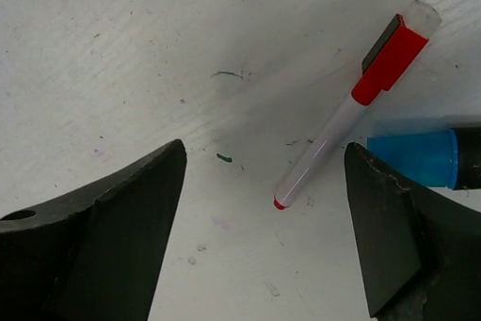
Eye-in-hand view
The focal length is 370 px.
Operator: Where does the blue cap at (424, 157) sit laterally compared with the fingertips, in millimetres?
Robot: 63 millimetres to the right
